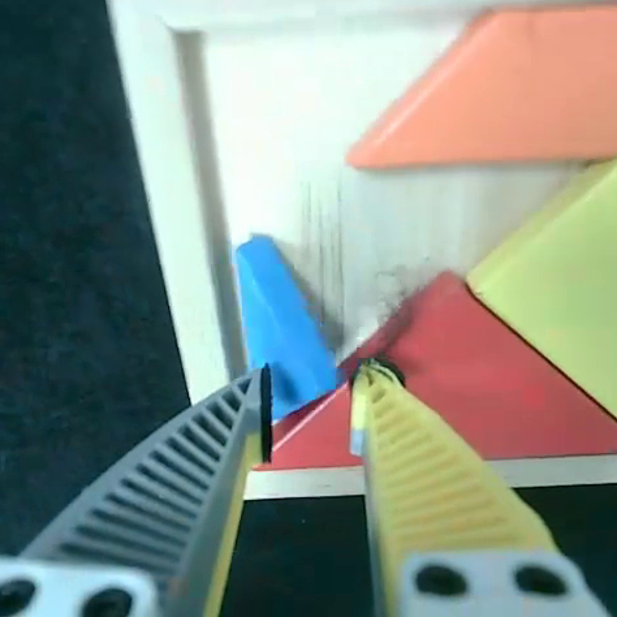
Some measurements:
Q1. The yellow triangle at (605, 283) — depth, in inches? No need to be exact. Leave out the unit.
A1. 5

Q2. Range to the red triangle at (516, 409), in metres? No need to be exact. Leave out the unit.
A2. 0.14

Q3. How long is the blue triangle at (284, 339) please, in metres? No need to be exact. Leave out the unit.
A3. 0.04

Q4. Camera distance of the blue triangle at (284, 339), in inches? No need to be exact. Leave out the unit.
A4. 5

